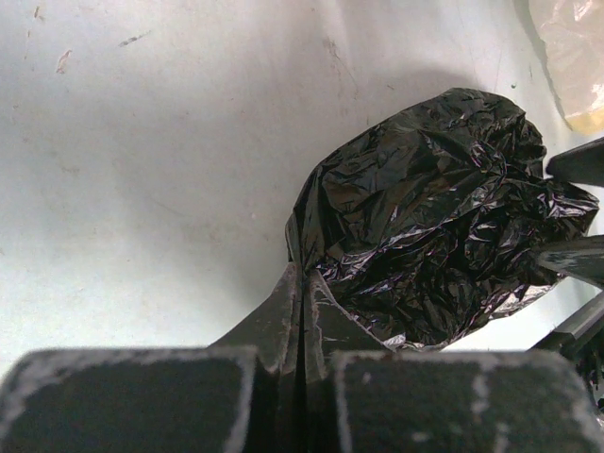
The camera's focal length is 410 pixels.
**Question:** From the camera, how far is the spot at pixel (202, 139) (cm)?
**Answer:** 19.9

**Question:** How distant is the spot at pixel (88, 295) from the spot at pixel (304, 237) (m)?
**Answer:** 0.091

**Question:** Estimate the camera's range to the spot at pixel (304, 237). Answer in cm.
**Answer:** 16.7

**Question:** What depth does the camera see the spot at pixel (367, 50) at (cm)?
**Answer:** 27.3

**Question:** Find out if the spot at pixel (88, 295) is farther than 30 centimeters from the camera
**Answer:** Nope

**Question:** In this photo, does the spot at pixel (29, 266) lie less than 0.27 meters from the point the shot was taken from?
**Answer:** Yep

